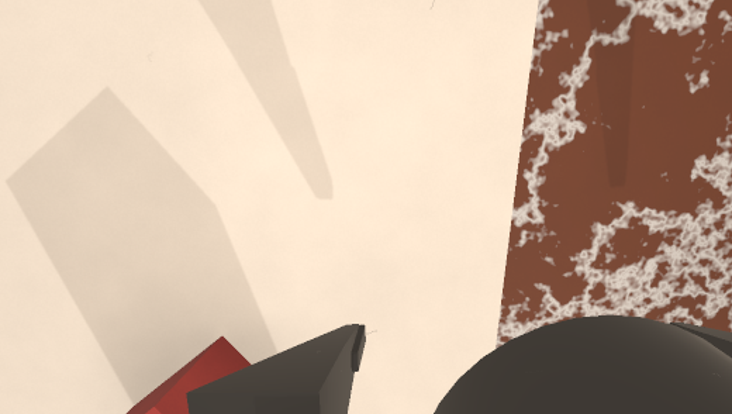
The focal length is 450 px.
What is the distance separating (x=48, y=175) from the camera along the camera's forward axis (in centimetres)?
18.7

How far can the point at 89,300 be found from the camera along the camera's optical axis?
193mm

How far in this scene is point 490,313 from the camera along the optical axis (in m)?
0.178

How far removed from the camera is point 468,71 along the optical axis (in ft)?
0.546

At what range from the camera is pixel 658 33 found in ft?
0.519

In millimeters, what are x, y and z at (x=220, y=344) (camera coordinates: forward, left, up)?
(185, 57, -56)

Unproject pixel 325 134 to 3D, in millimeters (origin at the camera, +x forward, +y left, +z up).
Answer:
(175, 13, 27)

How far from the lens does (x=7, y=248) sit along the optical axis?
193mm

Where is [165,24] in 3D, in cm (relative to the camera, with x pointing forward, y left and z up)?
(17.5, 6.8, 6.3)

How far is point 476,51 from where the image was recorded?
165 mm

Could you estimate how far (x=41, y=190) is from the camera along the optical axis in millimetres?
188

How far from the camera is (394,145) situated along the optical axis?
6.80 inches

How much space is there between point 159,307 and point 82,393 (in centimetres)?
5.3
